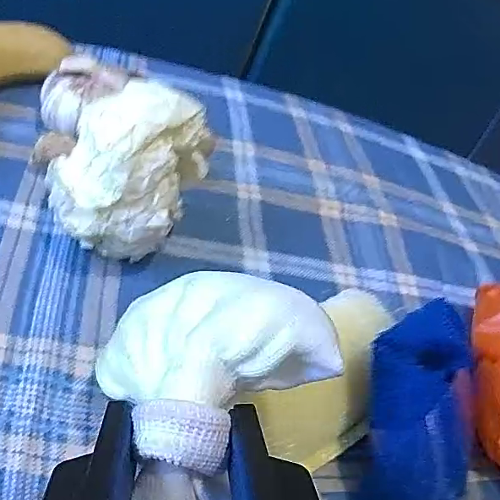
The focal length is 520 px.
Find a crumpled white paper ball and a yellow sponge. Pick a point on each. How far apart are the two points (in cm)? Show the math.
Crumpled white paper ball: at (122, 171), depth ≈ 17.8 cm
Yellow sponge: at (317, 407), depth ≈ 16.9 cm
Gap across the image ≈ 10.5 cm
Depth gap = 17.8 - 16.9 = 0.9 cm
Distance = √(gap across the image² + depth gap²) = √(10.5² + 0.9²) = 10.5 cm
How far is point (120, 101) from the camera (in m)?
0.179
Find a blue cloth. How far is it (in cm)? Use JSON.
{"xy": [418, 415], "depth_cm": 15.1}
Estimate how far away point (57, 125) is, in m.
0.245
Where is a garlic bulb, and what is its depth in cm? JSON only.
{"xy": [72, 90], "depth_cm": 24.1}
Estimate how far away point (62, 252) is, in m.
0.208
